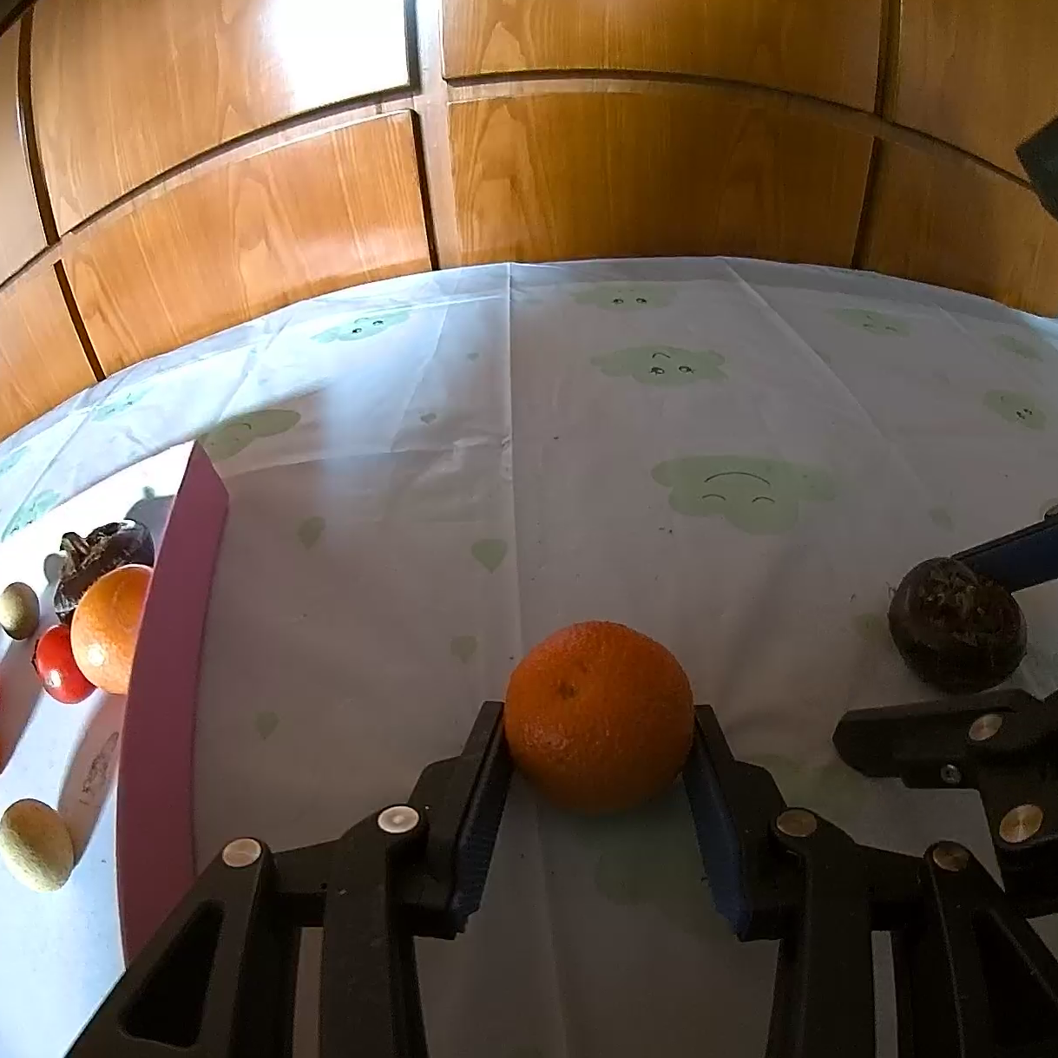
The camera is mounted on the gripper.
Prompt: What depth does the camera see the orange at column 600, row 713 at? [centimeters] No need to be exact. Say it as you would aloud.
Response: nine centimetres

Prompt: What depth does the camera see the pink-walled tray at column 166, row 670 at? [centimeters] No need to be exact. Say it as you would aloud.
Response: eleven centimetres

Prompt: Could a parallel gripper set to 1.6 centimetres close around the orange at column 600, row 713? Return a boolean.
Response: false

